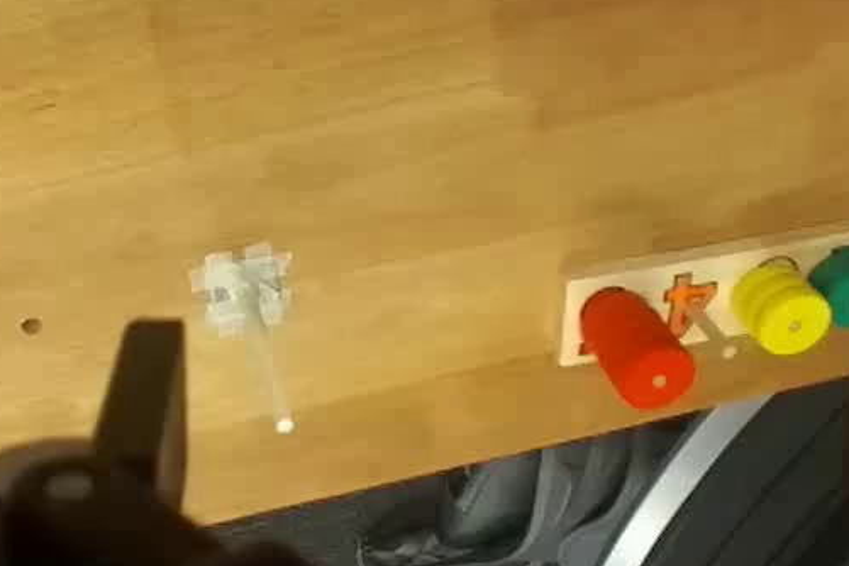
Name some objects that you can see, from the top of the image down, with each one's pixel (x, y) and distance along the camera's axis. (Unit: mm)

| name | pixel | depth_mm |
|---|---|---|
| white zip tie mount | [248, 294] | 582 |
| yellow cylinder | [782, 312] | 603 |
| red cylinder | [646, 365] | 575 |

